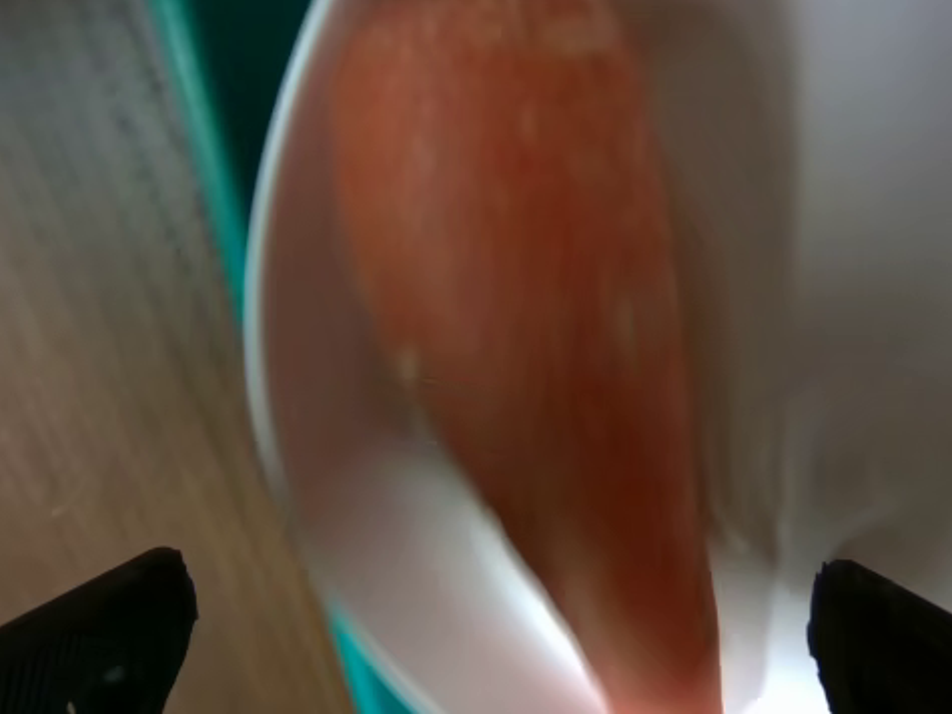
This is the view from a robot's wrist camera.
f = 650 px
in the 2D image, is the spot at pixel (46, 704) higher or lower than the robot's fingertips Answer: Lower
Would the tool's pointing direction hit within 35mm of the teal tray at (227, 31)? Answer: No
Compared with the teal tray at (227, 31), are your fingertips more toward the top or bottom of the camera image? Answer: Bottom
